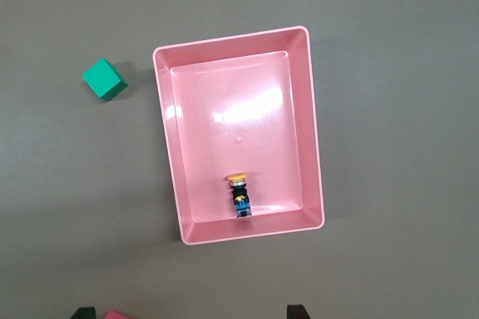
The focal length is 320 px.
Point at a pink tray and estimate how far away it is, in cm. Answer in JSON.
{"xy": [236, 94], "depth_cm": 59.4}
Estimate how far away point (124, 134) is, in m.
0.61
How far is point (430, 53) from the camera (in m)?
0.57
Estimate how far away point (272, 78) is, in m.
0.59
